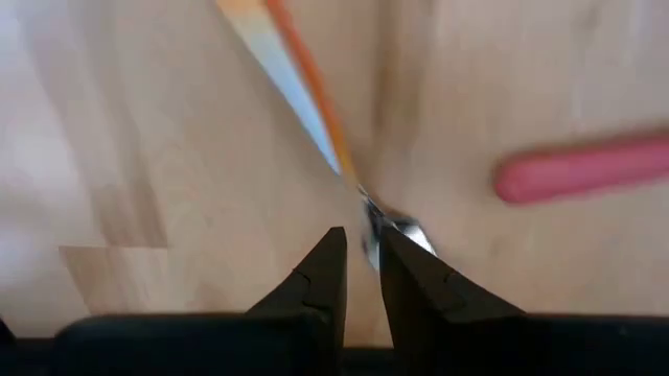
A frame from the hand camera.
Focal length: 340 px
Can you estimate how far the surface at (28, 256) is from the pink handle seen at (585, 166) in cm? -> Around 23.2 centimeters.
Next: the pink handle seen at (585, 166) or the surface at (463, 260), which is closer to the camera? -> The pink handle seen at (585, 166).
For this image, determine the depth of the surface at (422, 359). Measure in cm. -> Around 7.5 centimeters.
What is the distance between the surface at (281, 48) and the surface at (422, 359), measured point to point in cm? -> Around 9.2 centimeters.
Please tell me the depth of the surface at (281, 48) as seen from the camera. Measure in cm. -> Around 10.2 centimeters.
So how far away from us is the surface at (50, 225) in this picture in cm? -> Around 14.3 centimeters.
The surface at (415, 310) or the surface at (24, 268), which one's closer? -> The surface at (415, 310).
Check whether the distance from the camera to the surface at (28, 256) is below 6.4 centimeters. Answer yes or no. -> No.
